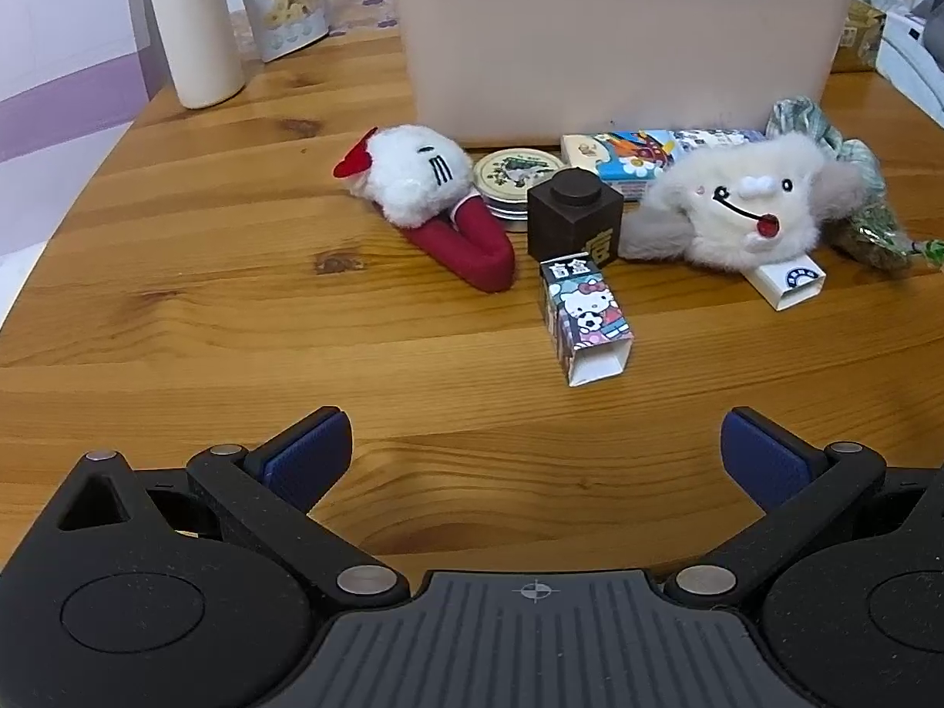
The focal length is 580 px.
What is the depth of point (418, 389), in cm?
23.0
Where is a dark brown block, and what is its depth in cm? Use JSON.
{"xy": [575, 222], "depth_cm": 24.6}
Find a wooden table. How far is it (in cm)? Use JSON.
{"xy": [230, 326], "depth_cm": 25.3}
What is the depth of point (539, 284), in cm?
27.4
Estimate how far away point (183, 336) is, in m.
0.247
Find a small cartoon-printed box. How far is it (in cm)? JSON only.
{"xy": [585, 322], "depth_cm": 22.3}
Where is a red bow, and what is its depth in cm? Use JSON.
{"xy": [357, 157], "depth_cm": 28.0}
